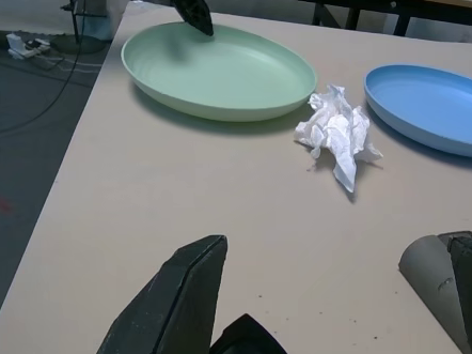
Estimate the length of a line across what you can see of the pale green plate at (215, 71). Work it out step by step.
Actual size ≈ 18.3 cm
Edge pixels: (122, 53), (312, 91)
Apparent size = √((312 − 122)² + (91 − 53)²) = 194 px
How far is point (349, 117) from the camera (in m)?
0.35
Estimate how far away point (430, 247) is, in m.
0.25
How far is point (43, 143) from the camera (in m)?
1.52
